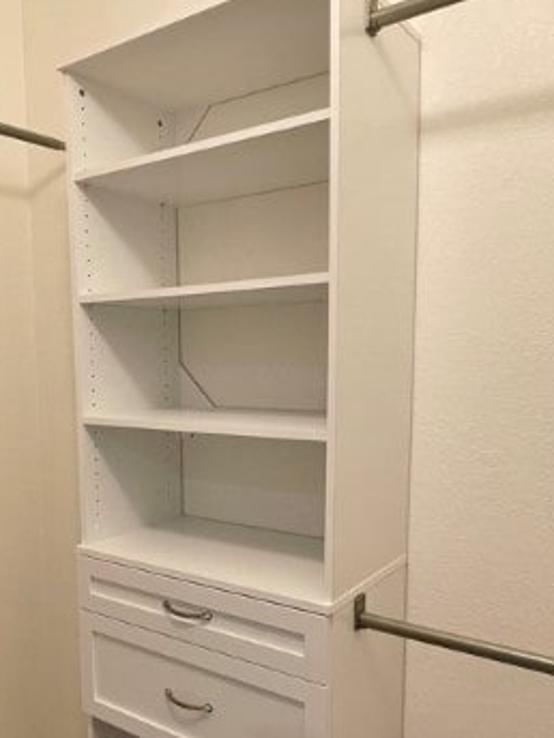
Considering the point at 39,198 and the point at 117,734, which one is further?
the point at 39,198

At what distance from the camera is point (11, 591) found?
205cm

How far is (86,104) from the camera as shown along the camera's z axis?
1589mm

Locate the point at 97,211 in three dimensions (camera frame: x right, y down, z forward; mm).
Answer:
(-427, -358, 1617)

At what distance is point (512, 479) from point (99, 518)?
0.91m

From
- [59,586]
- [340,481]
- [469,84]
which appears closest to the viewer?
[340,481]

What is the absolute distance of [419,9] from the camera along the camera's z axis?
4.09ft

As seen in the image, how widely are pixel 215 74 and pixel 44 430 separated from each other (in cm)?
117

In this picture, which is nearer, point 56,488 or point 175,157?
point 175,157

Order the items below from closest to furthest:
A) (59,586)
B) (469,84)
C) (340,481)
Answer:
(340,481) < (469,84) < (59,586)

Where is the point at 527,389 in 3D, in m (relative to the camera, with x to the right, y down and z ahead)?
(0.47, 0.05, 1.40)

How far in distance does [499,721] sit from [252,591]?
1.98 ft

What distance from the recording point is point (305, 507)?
1644mm

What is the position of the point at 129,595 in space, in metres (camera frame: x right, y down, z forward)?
(-0.33, 0.50, 1.45)

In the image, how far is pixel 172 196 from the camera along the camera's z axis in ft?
5.76

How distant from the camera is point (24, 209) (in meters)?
2.14

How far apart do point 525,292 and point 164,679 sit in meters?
1.07

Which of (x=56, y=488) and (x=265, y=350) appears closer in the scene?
(x=265, y=350)

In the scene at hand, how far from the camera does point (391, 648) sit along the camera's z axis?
4.74 ft

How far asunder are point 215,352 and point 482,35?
0.86 meters

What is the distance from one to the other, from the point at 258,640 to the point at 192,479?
2.04 feet

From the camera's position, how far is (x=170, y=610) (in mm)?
1374

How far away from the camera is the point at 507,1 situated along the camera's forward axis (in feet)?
4.70
